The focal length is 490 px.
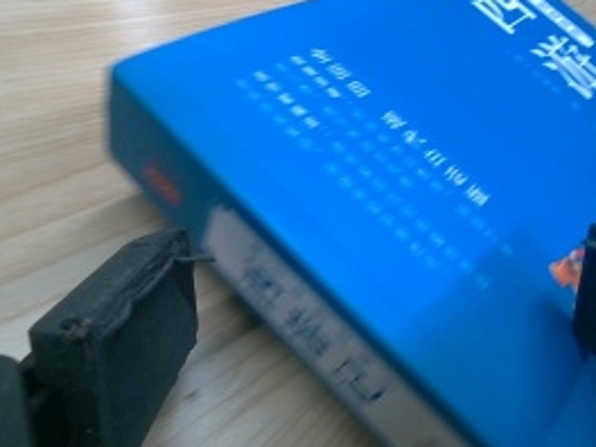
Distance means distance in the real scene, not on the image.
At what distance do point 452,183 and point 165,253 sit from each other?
6.6 cm

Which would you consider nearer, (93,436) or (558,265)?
(93,436)

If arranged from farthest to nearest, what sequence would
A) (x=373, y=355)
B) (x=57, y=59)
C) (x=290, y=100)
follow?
(x=57, y=59) > (x=290, y=100) > (x=373, y=355)

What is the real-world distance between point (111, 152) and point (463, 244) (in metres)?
0.083

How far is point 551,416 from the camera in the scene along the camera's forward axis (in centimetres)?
8.6

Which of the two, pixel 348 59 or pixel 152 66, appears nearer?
pixel 152 66

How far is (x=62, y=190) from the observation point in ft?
0.437

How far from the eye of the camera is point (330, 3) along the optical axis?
137 mm

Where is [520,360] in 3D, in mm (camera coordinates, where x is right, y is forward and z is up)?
(43, 92, -27)

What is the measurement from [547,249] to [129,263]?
9.0 centimetres

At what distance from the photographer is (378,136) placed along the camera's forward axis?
113 millimetres

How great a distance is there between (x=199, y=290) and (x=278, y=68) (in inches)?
2.32

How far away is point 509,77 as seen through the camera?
14.5 cm

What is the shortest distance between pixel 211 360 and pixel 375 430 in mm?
43

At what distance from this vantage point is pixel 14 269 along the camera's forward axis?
0.119 m

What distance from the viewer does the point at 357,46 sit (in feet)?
0.425

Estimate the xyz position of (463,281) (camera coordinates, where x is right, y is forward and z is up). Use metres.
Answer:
(0.034, 0.098, -0.012)

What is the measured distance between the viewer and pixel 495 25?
160 mm

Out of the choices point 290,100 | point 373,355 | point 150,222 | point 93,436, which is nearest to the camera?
point 93,436

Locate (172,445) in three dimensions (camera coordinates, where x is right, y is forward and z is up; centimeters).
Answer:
(-2.7, 10.8, -4.8)

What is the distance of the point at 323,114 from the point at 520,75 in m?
0.075

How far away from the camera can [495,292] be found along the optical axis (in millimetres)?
99

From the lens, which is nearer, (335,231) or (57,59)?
(335,231)
